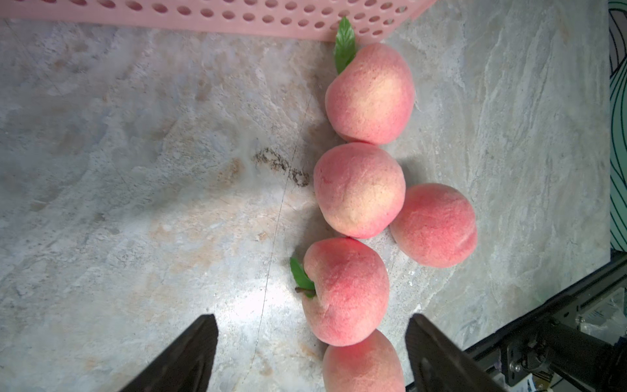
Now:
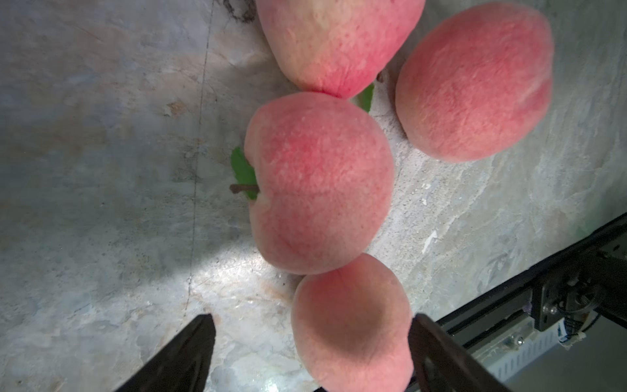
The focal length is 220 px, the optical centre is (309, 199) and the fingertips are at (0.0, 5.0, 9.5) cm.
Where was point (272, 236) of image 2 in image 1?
[325, 326]
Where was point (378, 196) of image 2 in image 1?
[381, 305]
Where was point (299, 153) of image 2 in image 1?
[344, 288]
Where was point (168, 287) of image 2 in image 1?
[243, 348]
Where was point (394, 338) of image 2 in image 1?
[391, 387]
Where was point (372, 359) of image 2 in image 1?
out of view
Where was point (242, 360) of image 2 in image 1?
out of view
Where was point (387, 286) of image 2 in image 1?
[386, 353]
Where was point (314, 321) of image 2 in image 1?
[341, 375]
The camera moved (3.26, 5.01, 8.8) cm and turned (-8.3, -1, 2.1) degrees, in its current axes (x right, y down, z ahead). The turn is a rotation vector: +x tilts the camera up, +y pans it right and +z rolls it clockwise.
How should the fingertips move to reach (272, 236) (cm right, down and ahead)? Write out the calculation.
Match in image 1: (325, 326)
Lens distortion: small
Corrected for the turn = (325, 326) rotated by (8.3, 1, -2.1) degrees = (331, 286)
Shift in x = 331 − 272 = 59 px
Pixels from centre = 331 − 309 = 22 px
Depth = (focal length × move right − pixels from centre × move ahead) / shift = (220 × 3.26 − 22 × 8.8) / 59 = (717.2 − 193.6) / 59 = 523.6 / 59 = 8.9 cm
Right of the camera = (x − centre x) × depth / focal length = (272 − 309) × 8.9 / 220 = -1.5 cm
Down from the camera = (y − centre y) × depth / focal length = (236 − 199) × 8.9 / 220 = 1.5 cm
From the fingertips = (right, down, depth) − fingertips = (-1.5, 1.5, 8.9) − (0.0, 5.0, 9.5) = (-1.5, -3.5, -0.6) cm
Between the fingers? no
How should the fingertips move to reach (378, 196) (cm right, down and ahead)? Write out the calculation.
Match in image 1: (381, 305)
Lens distortion: small, but non-square pixels can throw off triangulation
Estimated depth ≈ 8.9 cm
Right of the camera = (x − centre x) × depth / focal length = (378 − 309) × 8.9 / 220 = 2.8 cm
Down from the camera = (y − centre y) × depth / focal length = (196 − 199) × 8.9 / 220 = -0.1 cm
From the fingertips = (right, down, depth) − fingertips = (2.8, -0.1, 8.9) − (0.0, 5.0, 9.5) = (2.8, -5.1, -0.6) cm
Between the fingers? no
